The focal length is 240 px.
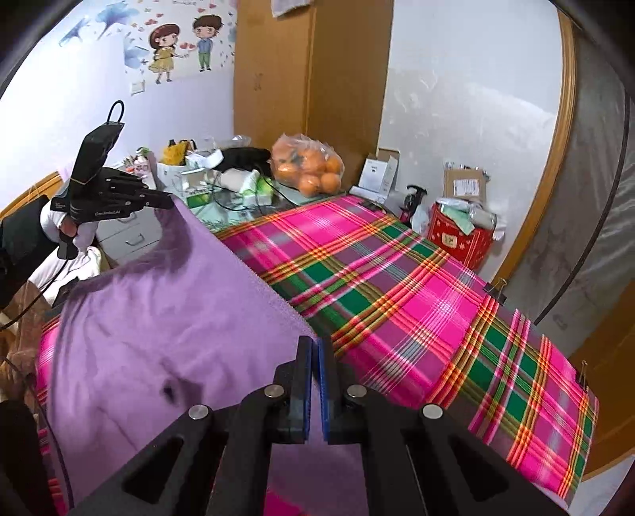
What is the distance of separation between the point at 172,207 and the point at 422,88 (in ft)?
4.304

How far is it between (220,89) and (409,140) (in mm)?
1258

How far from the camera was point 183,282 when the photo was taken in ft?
1.014

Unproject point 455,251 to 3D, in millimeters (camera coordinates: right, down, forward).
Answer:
(601, -115, 919)

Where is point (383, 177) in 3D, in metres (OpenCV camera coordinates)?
(0.374, -0.557, 1.227)

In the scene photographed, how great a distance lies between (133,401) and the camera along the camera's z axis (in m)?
0.184

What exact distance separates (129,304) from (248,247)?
21.8 cm

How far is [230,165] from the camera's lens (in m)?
0.845

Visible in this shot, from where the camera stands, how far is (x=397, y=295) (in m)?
0.336

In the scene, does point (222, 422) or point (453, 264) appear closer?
point (222, 422)

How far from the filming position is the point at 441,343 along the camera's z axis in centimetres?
27.8

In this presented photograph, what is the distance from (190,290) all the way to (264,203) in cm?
53.8

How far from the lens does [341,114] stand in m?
1.004

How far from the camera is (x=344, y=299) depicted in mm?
324

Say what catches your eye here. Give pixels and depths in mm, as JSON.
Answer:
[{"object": "plaid cloth", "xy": [417, 302], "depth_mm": 329}]

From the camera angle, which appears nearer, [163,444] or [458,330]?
[163,444]

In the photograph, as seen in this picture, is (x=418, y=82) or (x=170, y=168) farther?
(x=170, y=168)

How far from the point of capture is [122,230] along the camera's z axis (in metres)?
0.935
